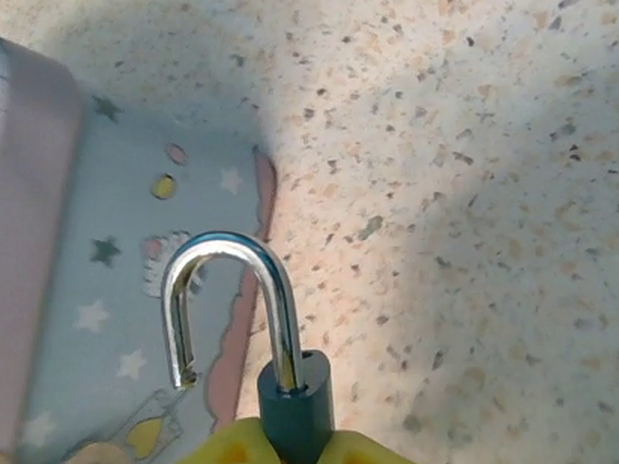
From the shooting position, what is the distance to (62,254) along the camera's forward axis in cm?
11.1

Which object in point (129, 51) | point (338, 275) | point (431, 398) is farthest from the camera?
point (129, 51)

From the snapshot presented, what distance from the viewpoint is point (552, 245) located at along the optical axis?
0.111m

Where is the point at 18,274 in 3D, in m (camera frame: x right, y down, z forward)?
(-0.052, 0.008, 0.104)

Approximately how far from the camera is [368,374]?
5.14 inches

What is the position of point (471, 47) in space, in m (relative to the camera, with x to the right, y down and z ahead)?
(0.035, -0.040, 0.130)

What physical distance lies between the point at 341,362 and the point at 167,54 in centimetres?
12.8

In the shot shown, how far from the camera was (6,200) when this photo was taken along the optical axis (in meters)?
0.101

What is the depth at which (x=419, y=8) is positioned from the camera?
0.140 meters

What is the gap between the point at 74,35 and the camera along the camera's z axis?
0.831ft

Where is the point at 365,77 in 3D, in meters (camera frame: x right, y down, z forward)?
(0.014, -0.038, 0.147)

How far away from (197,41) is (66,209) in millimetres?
103

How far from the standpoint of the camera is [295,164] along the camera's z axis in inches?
6.15

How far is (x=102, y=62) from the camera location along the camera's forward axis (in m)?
0.233

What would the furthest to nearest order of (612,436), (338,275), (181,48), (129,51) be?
(129,51), (181,48), (338,275), (612,436)

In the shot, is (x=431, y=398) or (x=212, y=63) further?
(x=212, y=63)

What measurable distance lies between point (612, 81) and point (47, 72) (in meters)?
0.105

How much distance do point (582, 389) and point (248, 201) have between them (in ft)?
0.285

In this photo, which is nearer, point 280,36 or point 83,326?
point 83,326

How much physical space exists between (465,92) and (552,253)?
0.132ft

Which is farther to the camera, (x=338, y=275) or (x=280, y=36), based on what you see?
(x=280, y=36)

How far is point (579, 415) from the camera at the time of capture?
0.102 metres

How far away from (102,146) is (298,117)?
0.192 ft
